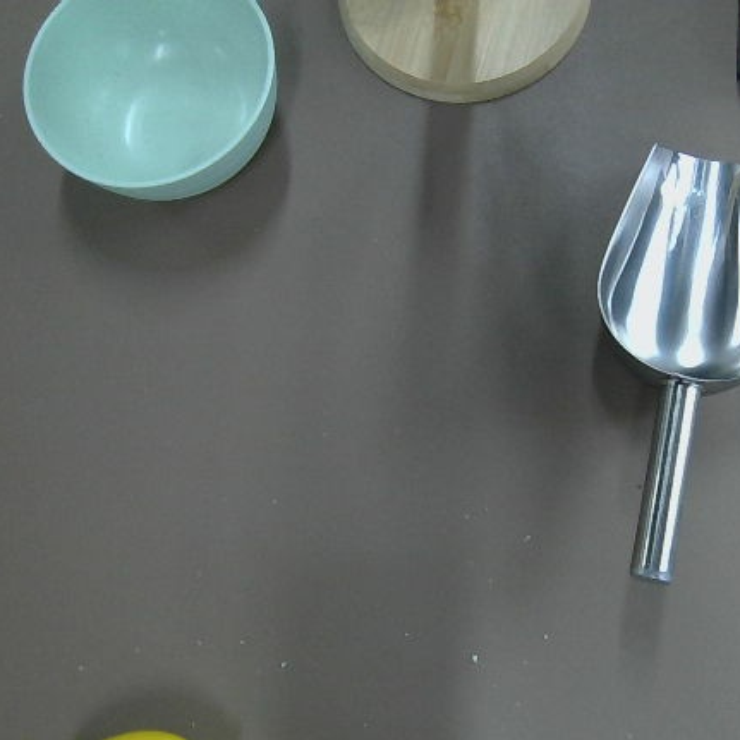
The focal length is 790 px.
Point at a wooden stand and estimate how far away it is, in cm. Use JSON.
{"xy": [438, 50], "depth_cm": 45.6}
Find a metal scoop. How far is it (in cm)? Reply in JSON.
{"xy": [697, 266], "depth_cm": 41.0}
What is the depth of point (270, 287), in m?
0.444
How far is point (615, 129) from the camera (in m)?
0.450
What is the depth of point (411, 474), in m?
0.418
